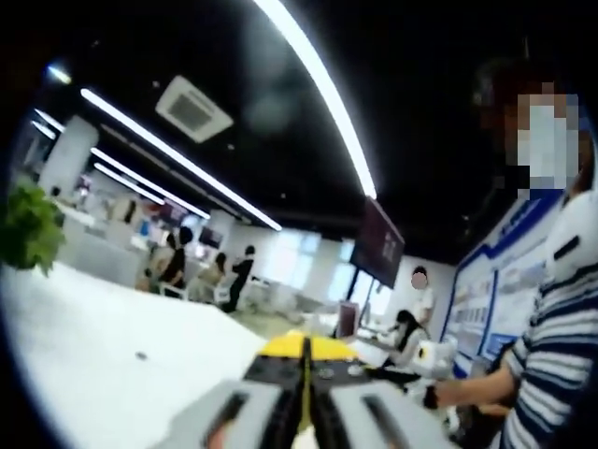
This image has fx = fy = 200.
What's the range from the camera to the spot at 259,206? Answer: 16.1 ft.
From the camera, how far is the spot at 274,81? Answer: 4.7 ft.
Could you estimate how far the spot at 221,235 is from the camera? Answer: 11.8 ft.
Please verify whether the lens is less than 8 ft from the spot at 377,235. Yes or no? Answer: Yes.
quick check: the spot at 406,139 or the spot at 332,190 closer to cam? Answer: The spot at 406,139.
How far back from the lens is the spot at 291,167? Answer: 9.6 ft.
